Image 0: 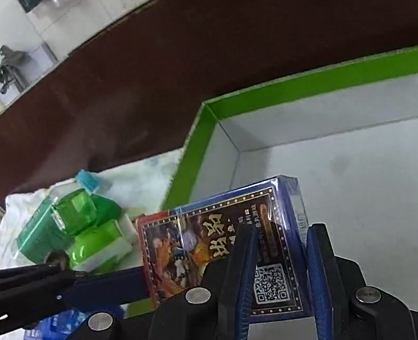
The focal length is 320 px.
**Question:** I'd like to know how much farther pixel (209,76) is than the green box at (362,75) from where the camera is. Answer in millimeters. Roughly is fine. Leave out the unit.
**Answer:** 59

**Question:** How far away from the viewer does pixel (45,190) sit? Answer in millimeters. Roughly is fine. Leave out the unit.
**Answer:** 478

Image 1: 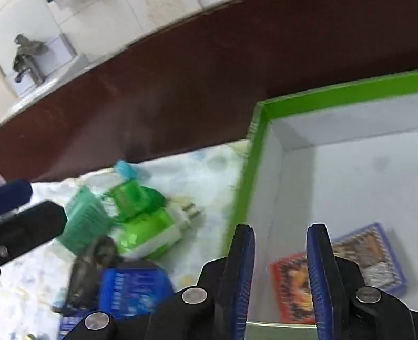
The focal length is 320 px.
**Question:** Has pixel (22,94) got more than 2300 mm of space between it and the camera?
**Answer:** no

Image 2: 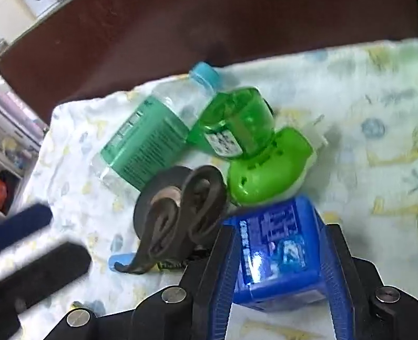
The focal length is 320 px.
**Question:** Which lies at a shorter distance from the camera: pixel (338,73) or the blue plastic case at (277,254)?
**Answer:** blue plastic case at (277,254)

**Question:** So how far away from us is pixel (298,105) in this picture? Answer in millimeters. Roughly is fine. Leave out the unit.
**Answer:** 277

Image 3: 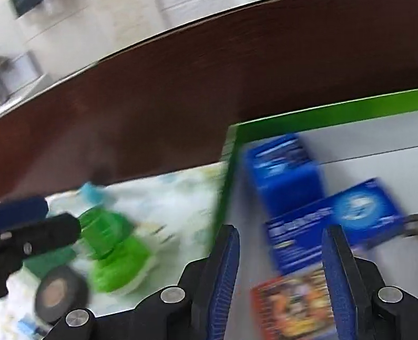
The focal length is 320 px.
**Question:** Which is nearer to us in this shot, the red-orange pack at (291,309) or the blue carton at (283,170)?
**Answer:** red-orange pack

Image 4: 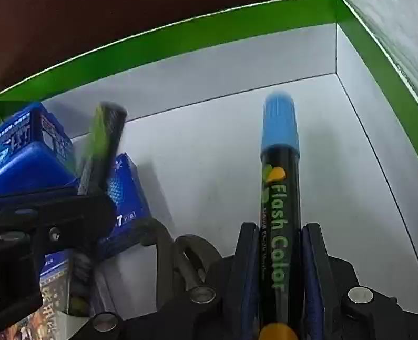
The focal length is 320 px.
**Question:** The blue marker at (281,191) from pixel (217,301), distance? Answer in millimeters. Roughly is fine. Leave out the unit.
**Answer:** 59

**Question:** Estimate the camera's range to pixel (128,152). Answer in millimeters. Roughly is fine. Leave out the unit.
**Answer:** 228

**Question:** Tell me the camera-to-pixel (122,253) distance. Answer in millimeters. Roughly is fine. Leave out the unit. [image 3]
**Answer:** 278

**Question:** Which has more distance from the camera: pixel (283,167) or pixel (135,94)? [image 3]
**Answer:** pixel (135,94)

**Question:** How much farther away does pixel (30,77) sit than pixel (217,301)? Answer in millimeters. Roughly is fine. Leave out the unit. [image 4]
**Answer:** 125

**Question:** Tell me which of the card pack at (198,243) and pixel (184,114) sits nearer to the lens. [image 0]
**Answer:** card pack at (198,243)

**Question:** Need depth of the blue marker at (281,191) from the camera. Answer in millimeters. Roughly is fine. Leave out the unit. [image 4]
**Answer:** 124

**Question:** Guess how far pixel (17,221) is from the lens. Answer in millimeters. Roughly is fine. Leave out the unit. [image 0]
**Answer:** 550

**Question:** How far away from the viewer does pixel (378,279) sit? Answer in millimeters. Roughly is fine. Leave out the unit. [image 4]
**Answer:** 135

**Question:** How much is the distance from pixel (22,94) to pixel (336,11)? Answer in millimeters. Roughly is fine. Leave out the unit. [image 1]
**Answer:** 1174

